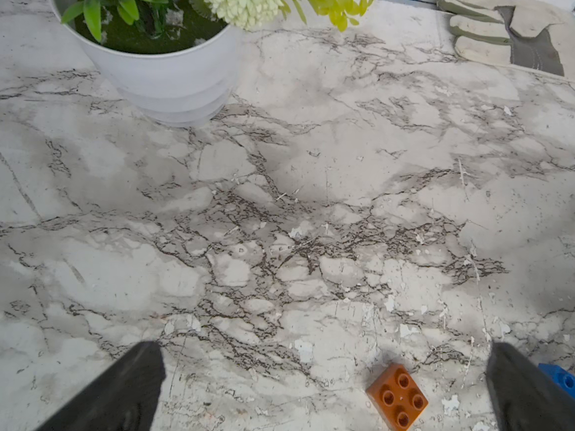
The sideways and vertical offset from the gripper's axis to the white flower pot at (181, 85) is 0.102 meters to the left and 0.027 meters up.
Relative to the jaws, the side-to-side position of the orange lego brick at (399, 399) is 0.058 meters to the right.
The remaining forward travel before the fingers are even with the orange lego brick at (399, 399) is 0.084 meters.
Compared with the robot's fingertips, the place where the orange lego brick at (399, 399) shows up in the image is lower.
